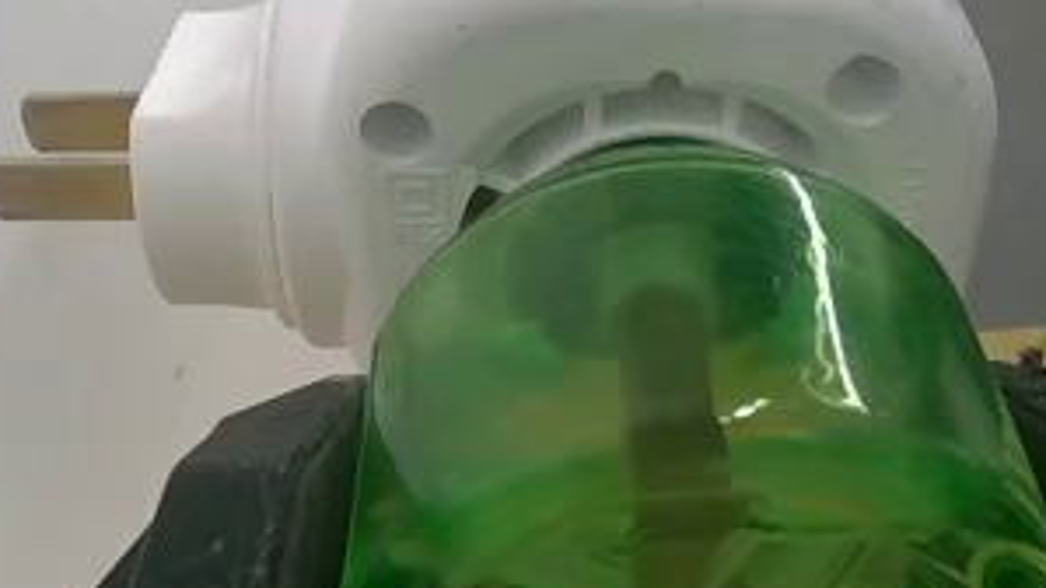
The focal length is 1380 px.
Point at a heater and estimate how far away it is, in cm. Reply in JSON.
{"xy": [634, 61], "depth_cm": 10.1}
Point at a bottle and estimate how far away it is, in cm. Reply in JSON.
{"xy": [687, 547], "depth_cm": 7.4}
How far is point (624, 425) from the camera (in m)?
0.074
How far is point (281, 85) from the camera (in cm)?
11.3
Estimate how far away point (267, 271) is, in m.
0.117
